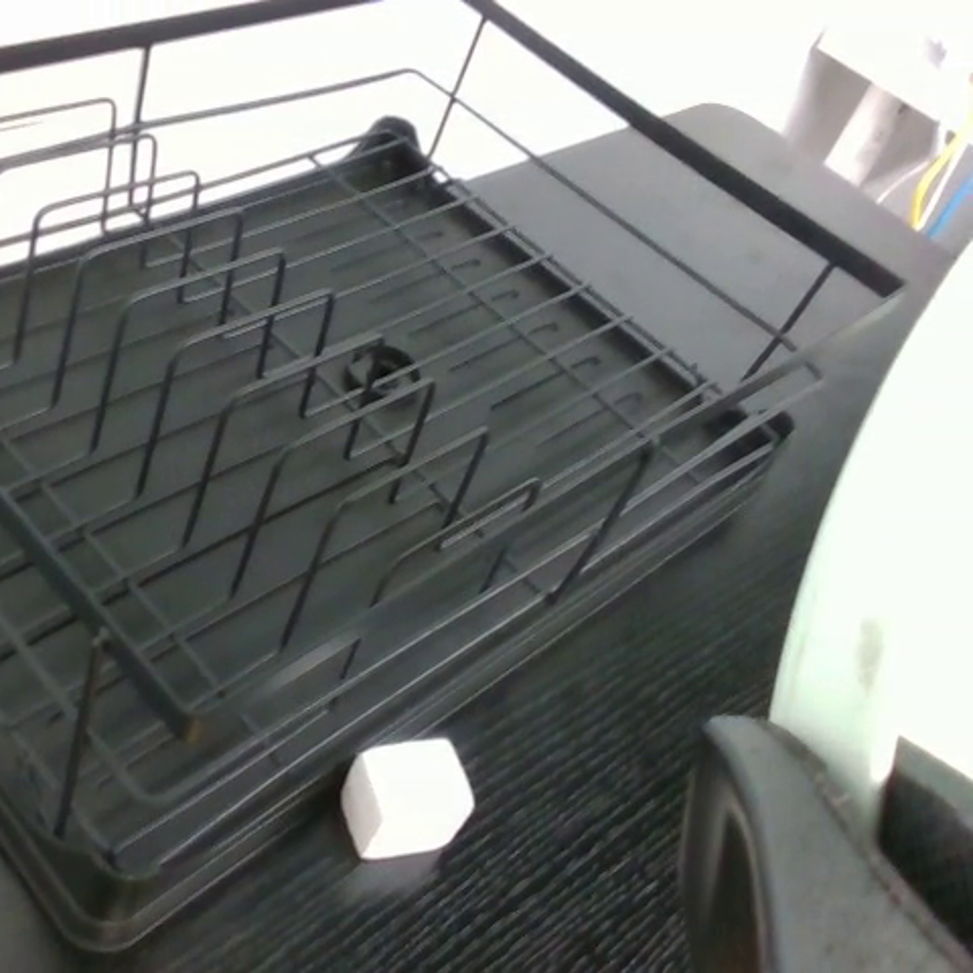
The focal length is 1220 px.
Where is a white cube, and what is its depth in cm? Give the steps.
Location: (406, 797)
Opposite edges: (398, 745), (415, 853)
Apparent size = √((415 - 398)² + (853 - 745)²) = 109 px
Real size ≈ 4.0 cm
Distance from the camera = focal length × real size / apparent size = 1220 × 4.0 / 109 = 44.8 cm
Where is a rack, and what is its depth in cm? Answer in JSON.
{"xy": [183, 467], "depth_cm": 55.0}
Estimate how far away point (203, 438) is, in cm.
56.6
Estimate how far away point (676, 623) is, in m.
0.56
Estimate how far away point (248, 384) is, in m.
0.60
